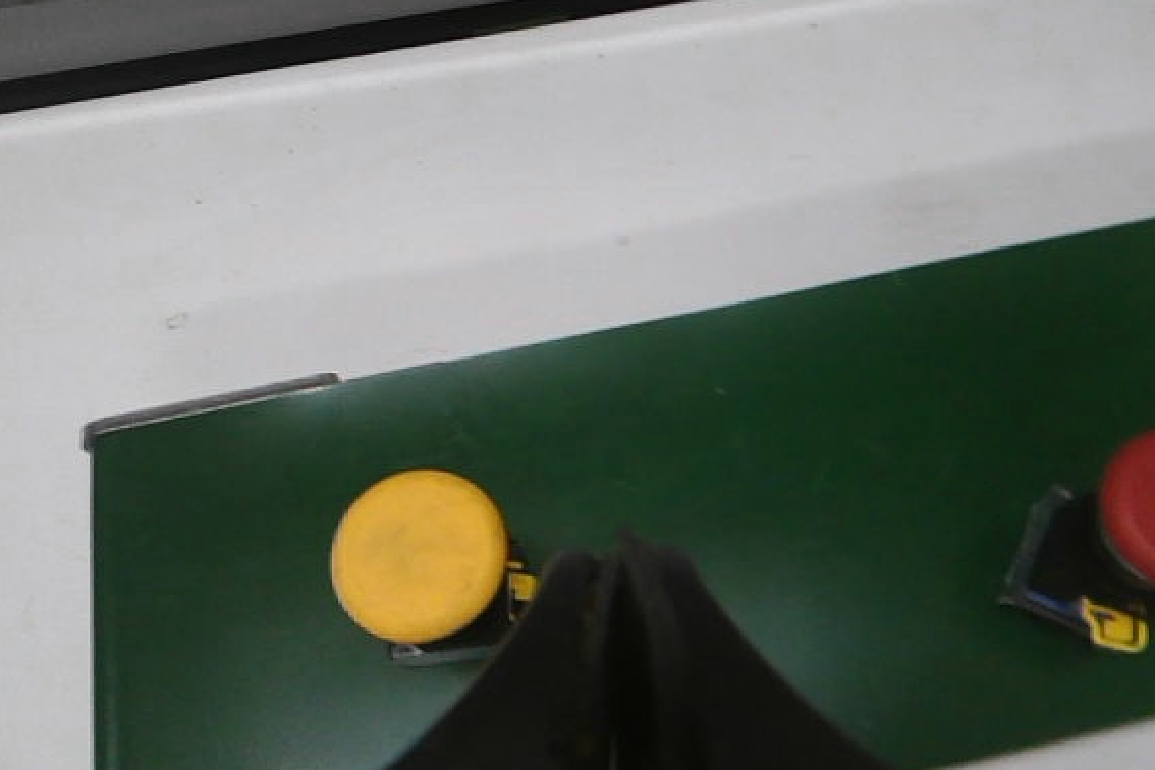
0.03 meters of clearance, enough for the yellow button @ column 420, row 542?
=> no
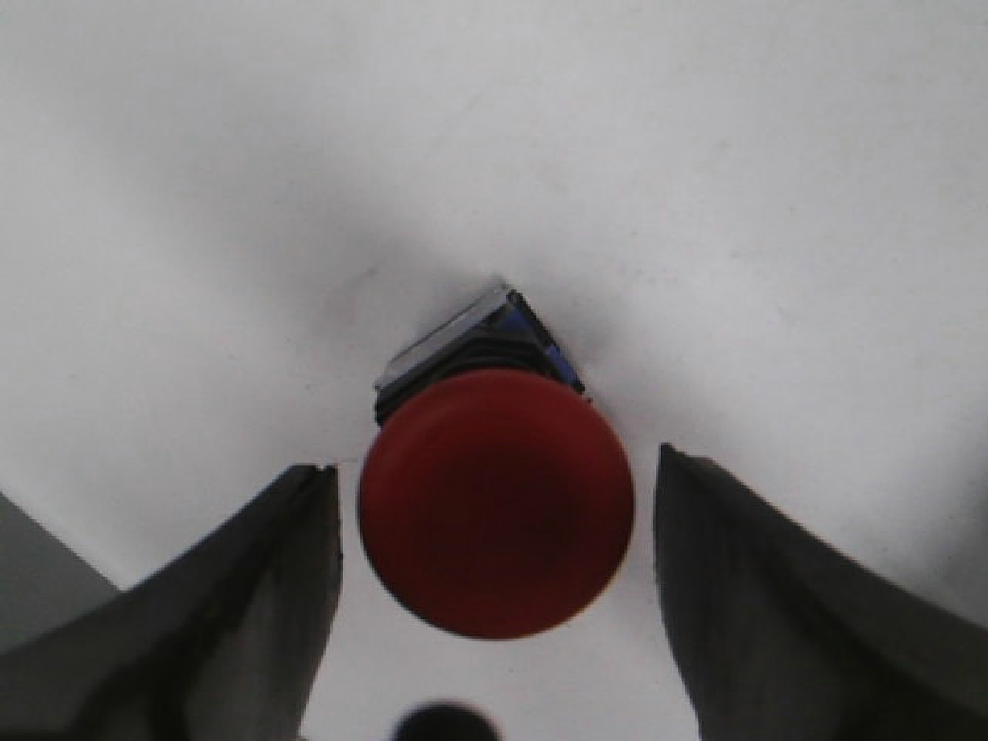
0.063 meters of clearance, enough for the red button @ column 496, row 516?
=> yes
